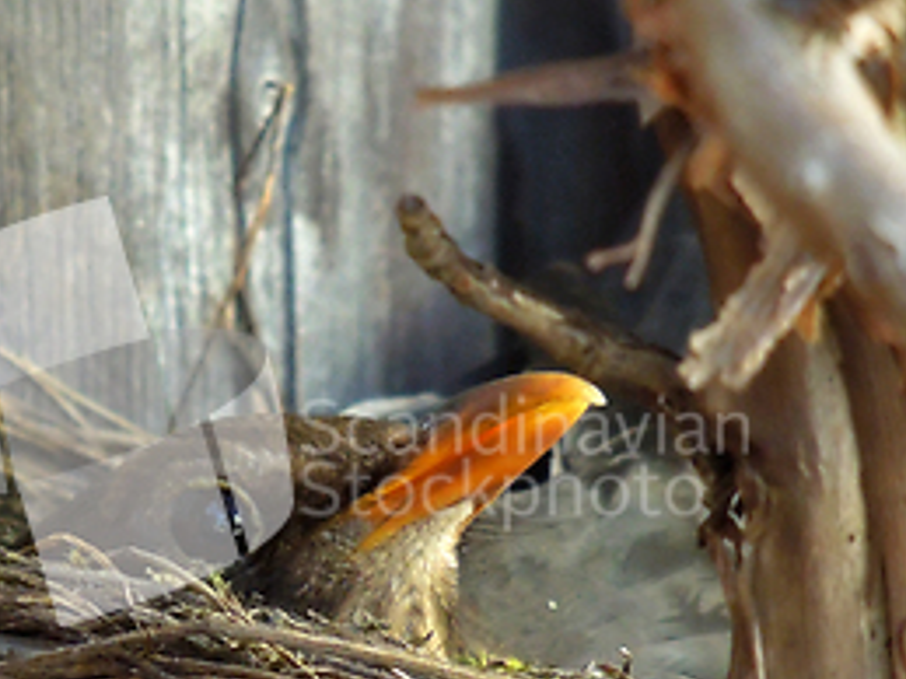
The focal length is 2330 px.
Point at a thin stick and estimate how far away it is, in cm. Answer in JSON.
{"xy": [543, 316], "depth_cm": 31.0}
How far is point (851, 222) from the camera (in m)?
0.242
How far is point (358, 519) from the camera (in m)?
0.512
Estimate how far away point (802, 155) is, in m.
0.244
